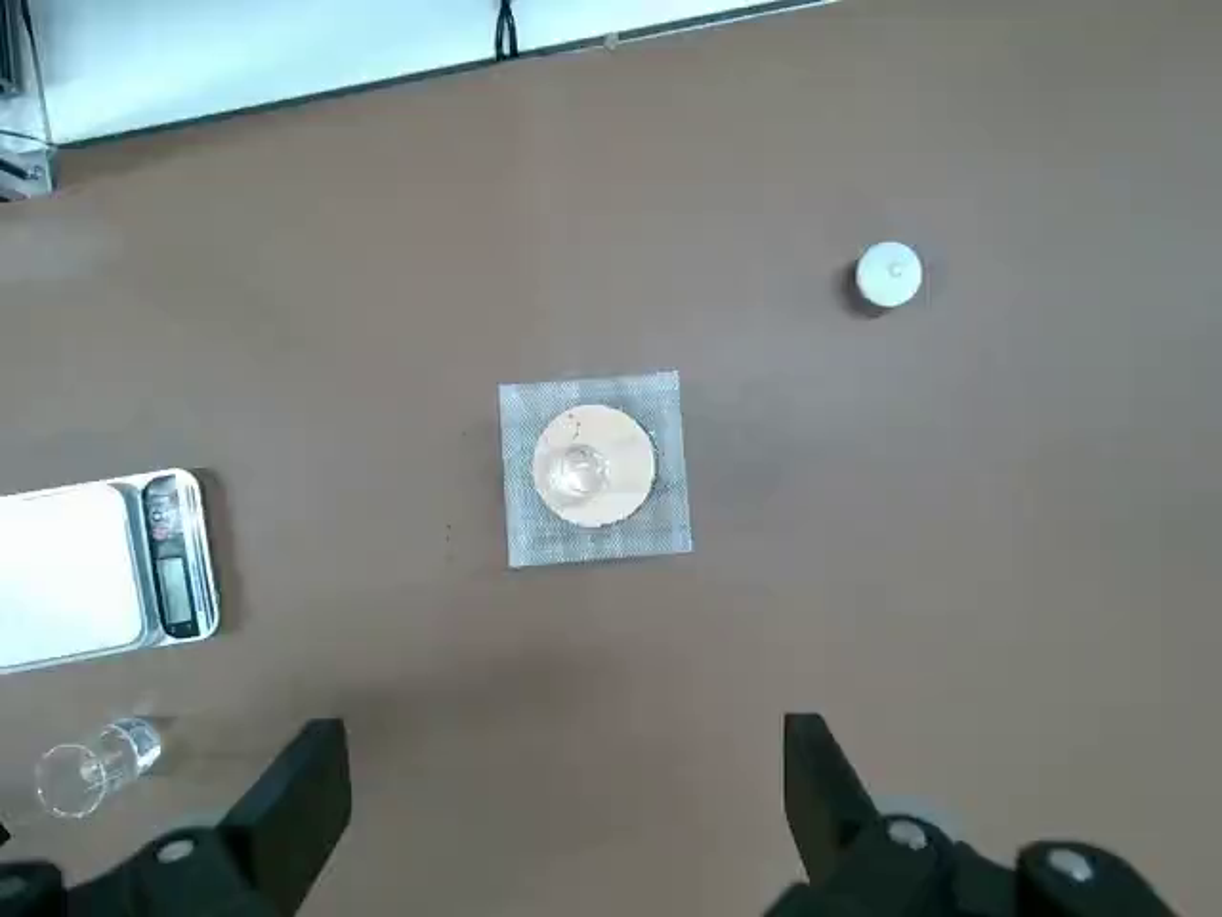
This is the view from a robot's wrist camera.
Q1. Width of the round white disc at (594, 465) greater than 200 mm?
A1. No.

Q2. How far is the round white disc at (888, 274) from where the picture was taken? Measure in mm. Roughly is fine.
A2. 589

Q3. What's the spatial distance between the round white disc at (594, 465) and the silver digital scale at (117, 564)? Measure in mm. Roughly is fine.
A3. 427

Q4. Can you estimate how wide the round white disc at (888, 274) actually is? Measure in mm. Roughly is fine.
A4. 51

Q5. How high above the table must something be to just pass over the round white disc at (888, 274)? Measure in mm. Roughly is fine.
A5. 36

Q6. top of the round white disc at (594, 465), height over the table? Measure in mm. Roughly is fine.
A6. 133

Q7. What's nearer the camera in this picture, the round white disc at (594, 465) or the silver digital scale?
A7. round white disc

